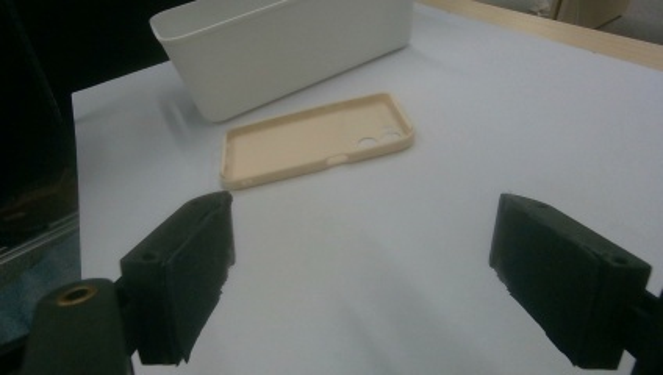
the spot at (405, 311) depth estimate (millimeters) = 191
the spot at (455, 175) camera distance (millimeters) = 255
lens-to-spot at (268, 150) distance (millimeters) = 309
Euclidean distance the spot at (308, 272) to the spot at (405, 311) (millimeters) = 64
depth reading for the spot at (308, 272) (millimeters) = 218
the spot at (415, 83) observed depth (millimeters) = 352
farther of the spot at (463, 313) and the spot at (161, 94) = spot at (161, 94)
